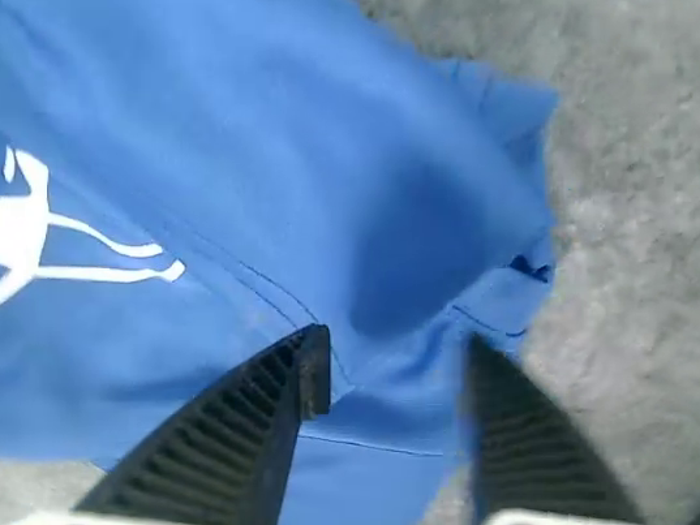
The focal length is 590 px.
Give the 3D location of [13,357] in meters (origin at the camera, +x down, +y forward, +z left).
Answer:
(0.031, 0.200, 0.111)

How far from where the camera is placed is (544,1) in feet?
0.48

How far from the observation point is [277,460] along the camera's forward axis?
0.331 ft

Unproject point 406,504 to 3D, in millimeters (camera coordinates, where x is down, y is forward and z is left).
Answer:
(91, 223, -21)

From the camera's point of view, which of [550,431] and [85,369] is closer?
[550,431]

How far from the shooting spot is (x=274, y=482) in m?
0.10

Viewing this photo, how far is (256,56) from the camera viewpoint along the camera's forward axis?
14.0 centimetres

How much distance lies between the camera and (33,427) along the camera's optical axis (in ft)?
0.68

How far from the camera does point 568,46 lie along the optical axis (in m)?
0.15

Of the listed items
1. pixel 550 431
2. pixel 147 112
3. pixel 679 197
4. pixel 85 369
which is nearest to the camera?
pixel 550 431

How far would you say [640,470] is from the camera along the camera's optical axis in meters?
0.22

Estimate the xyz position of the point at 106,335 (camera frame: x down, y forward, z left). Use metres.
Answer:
(0.023, 0.193, 0.078)

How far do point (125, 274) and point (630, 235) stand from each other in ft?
0.50

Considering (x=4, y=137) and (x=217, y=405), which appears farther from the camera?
(x=4, y=137)

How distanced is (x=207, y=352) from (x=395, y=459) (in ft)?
0.24

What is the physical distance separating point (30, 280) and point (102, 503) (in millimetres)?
130

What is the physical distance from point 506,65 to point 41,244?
0.15 metres

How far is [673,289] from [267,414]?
14.1 cm

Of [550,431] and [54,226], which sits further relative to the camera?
[54,226]

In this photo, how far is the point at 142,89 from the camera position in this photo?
5.67 inches

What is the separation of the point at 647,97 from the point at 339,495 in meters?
0.17

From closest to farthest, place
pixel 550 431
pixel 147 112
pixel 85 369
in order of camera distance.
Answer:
pixel 550 431 < pixel 147 112 < pixel 85 369

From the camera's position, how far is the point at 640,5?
0.478 feet
